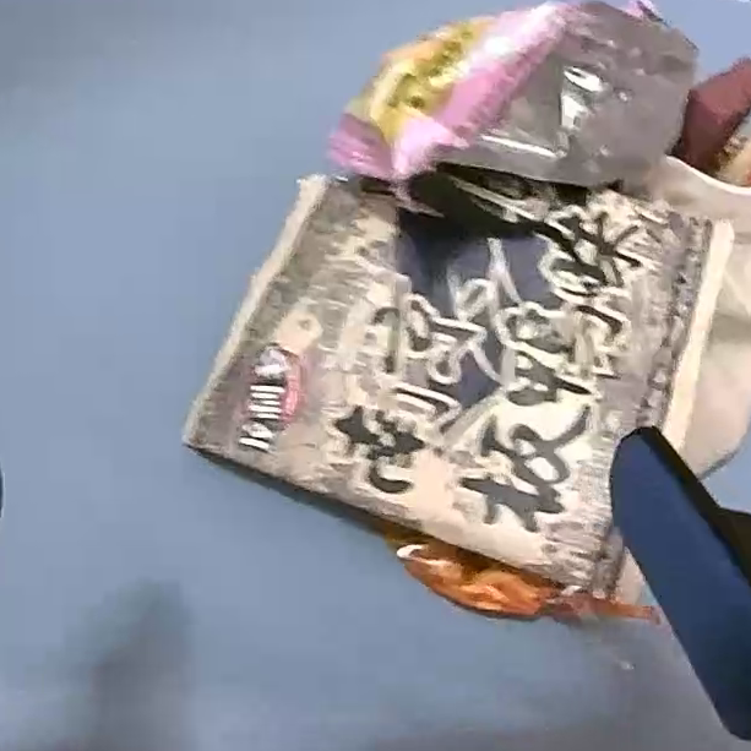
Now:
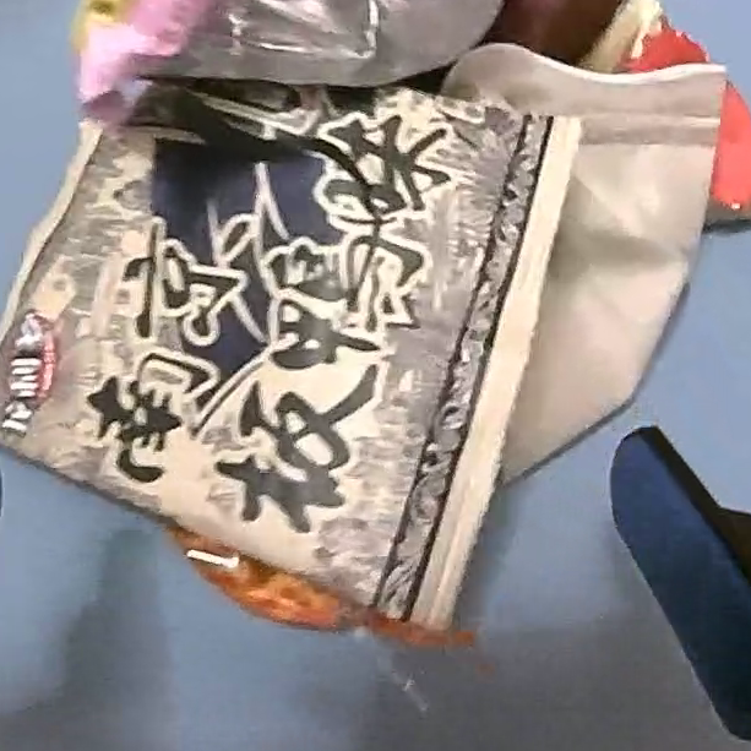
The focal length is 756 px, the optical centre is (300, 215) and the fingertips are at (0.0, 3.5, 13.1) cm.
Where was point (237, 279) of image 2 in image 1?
[476, 332]
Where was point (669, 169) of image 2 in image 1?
out of view
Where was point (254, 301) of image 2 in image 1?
[490, 350]
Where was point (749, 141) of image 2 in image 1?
out of view
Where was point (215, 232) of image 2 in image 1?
[455, 291]
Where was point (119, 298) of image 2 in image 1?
[365, 339]
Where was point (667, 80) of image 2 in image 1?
out of view
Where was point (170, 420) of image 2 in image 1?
[416, 443]
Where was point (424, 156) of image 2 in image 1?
[623, 245]
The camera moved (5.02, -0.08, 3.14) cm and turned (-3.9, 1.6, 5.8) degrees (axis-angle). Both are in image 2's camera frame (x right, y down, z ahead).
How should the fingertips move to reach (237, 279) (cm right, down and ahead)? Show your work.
Match in image 1: (476, 332)
Lens distortion: small
Corrected for the turn = (476, 332) rotated by (3.9, -1.6, -5.8) degrees = (461, 262)
Disparity in x = 461 − 237 = 224 px
Pixels from centre = 461 − 300 = 161 px
Depth = (focal length × move right − pixels from centre × move ahead) / disparity = (756 × 5.02 − 161 × 3.14) / 224 = (3795.12 − 505.54) / 224 = 3289.58 / 224 = 14.7 cm
Right of the camera = (x − centre x) × depth / focal length = (237 − 300) × 14.7 / 756 = -1.2 cm
Down from the camera = (y − centre y) × depth / focal length = (279 − 215) × 14.7 / 756 = 1.2 cm
From the fingertips = (right, down, depth) − fingertips = (-1.2, 1.2, 14.7) − (0.0, 3.5, 13.1) = (-1.2, -2.3, 1.6) cm
Between the fingers? no
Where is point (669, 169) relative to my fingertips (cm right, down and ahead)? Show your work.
Match in image 1: out of view, so can't triangulate
Depth by eye ≈ 17.5 cm
Right of the camera ≈ 9.4 cm
Down from the camera ≈ -1.2 cm
From the fingertips = (right, down, depth) − fingertips = (9.4, -1.2, 17.5) − (0.0, 3.5, 13.1) = (9.4, -4.7, 4.4) cm
Between the fingers? no
